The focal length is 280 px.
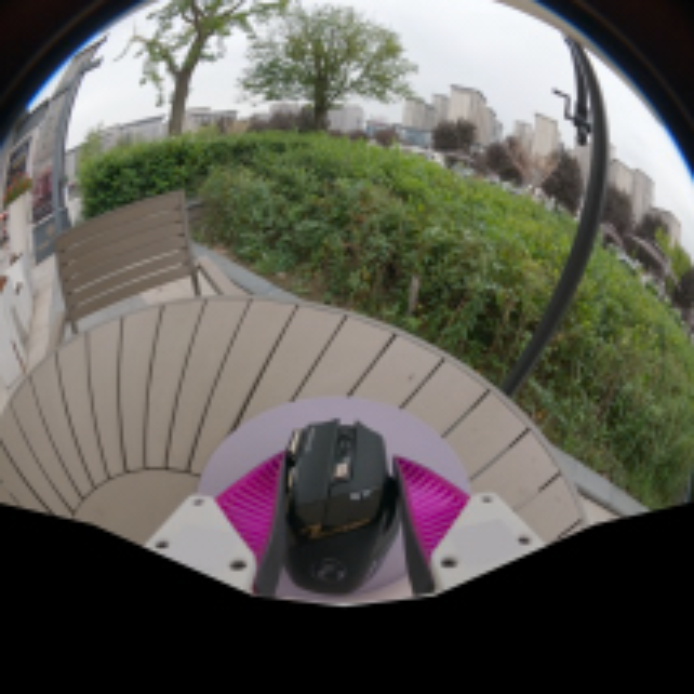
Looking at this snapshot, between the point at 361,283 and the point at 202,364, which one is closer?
the point at 202,364

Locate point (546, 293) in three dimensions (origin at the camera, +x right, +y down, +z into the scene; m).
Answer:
(0.956, -0.258, 1.093)

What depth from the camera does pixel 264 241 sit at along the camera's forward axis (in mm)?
2053

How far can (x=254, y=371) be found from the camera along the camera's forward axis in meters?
0.296

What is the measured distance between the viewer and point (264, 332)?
1.140 feet

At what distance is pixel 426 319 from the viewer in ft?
4.883

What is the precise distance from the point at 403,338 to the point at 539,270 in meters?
1.142

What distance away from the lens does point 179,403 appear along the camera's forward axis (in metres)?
0.247

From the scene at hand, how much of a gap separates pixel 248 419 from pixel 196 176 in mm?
3455

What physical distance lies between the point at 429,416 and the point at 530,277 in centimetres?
116.7

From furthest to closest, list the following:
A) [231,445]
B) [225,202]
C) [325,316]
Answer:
[225,202] → [325,316] → [231,445]

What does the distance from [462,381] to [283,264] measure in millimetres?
1895

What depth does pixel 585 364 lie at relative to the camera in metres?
1.047

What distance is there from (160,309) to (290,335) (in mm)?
213

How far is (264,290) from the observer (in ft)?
6.104

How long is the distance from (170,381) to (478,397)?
35.1 cm

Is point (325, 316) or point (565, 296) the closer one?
point (325, 316)

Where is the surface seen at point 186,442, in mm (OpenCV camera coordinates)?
(-146, 87, 217)

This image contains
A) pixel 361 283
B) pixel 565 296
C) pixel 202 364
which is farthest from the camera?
pixel 361 283

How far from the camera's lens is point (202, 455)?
0.212 m

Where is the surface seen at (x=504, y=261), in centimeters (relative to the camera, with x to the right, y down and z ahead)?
(74.8, -41.0, 115.6)

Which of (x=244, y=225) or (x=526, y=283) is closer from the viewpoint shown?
(x=526, y=283)

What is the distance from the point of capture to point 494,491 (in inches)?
8.45
